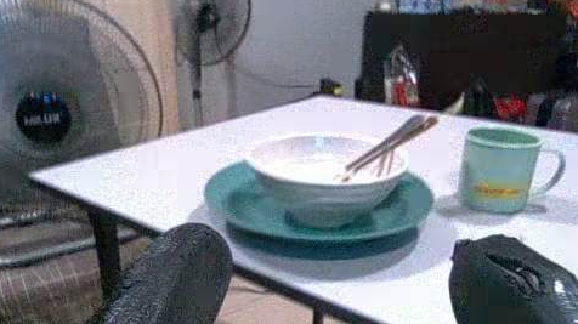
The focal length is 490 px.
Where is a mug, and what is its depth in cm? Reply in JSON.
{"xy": [500, 154], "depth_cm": 49.7}
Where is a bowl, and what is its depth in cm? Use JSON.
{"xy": [298, 166], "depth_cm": 50.2}
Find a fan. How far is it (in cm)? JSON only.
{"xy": [24, 80], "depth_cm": 84.2}
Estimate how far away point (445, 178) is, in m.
0.60
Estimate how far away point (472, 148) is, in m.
0.51
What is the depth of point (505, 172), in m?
0.50
